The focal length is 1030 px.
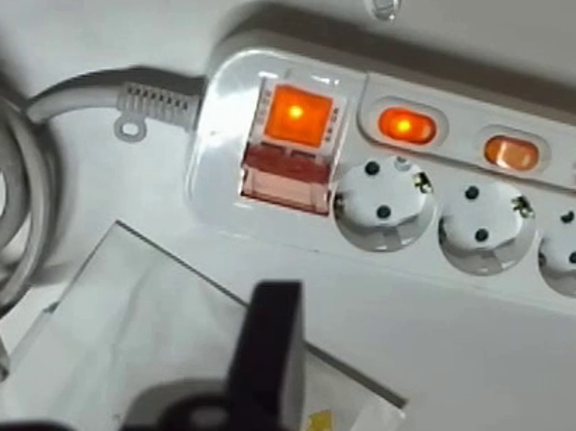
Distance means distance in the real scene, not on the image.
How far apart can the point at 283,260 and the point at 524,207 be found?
0.340 ft

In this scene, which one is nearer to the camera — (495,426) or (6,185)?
(6,185)

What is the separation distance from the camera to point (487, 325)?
449mm

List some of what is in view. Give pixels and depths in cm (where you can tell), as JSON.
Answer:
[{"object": "large switch", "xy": [297, 114], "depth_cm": 37.8}, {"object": "raised clear red cover", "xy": [286, 182]}]

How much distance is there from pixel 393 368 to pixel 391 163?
0.347 ft

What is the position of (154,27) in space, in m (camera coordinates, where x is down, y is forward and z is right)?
(-0.072, 0.401, -0.050)

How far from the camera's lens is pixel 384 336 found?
1.471ft

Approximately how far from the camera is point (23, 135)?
1.302ft

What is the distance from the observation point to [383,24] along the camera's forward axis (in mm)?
403

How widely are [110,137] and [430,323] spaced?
157 mm

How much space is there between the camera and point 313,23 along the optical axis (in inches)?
15.85

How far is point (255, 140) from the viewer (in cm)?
38.1

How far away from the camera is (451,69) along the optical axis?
0.410m

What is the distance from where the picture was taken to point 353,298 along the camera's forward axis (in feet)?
1.447

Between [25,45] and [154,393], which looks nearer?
[25,45]

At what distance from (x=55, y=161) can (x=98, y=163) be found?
0.055 feet

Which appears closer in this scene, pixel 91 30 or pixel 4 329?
pixel 91 30

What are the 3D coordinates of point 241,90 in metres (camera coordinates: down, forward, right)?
(-0.045, 0.370, -0.016)
